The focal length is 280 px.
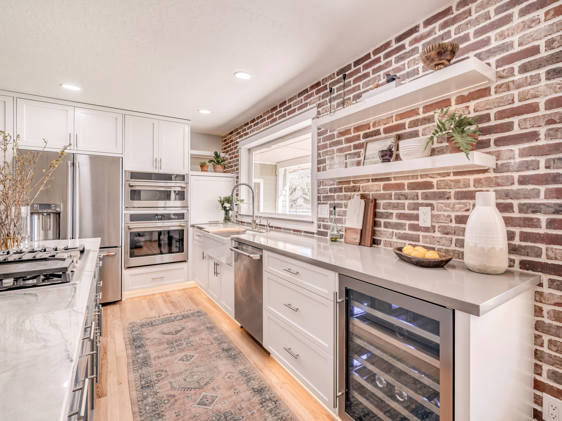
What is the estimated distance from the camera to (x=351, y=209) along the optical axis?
2.19m

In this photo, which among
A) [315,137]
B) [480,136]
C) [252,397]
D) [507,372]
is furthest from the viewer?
[315,137]

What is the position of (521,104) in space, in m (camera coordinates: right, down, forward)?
(1.15, -0.51, 1.30)

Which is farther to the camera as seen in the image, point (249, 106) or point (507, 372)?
point (249, 106)

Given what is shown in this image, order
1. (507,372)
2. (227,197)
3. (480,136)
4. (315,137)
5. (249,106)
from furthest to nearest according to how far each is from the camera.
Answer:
(227,197) > (249,106) > (315,137) > (480,136) > (507,372)

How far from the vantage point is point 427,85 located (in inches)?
57.0

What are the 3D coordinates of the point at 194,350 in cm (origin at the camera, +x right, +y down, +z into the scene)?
(-72, 117, 240)

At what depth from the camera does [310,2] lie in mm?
1645

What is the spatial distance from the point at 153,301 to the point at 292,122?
2.79 meters

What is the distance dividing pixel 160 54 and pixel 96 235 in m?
2.32

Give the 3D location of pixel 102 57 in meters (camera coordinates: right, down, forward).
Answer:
(-1.44, -1.24, 2.35)

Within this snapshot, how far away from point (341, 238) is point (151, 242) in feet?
8.92

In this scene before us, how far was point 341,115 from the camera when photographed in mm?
2040

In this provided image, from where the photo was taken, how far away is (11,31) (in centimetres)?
203

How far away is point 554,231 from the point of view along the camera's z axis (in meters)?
1.19

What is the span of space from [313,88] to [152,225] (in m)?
2.70

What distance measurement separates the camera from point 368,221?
81.2 inches

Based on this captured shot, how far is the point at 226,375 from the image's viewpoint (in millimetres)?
2052

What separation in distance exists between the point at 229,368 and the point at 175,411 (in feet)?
1.57

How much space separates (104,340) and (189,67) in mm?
2562

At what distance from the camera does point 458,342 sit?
3.17 feet

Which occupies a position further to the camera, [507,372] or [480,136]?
[480,136]
